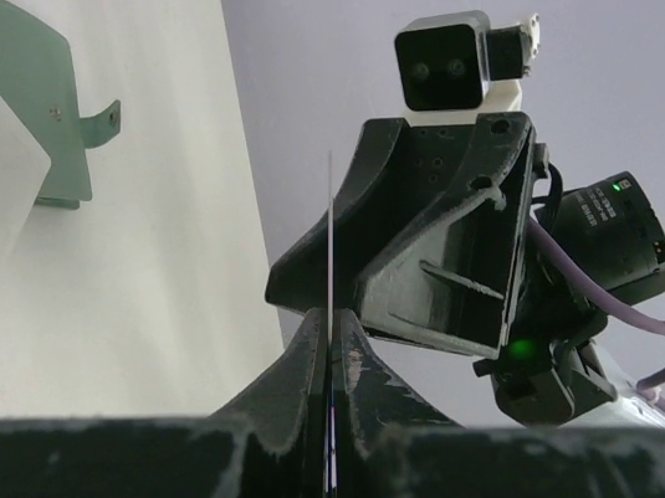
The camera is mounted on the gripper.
Of point (310, 369) and point (88, 363), which one is farther from the camera?
point (88, 363)

depth of point (164, 358)
No need to be exact. Don't use digits.
four hundred thirty millimetres

nearer the camera? point (567, 358) or point (169, 193)
point (567, 358)

Along the viewing direction, how far away is point (501, 396)? No need to be exact. Don't use digits.
three hundred twenty-two millimetres

Distance from point (164, 358) to point (567, 358)? No need to be exact. Don't use digits.
two hundred ninety-eight millimetres

Tell me how far into the scene point (332, 46) sits, measured from the camera. No need to be exact. Don't use digits.
seven hundred twenty millimetres

How far would I have to move to get from point (332, 46) to point (88, 363) in a straight line? No need to be exact. Don't use digits.
five hundred thirty-six millimetres

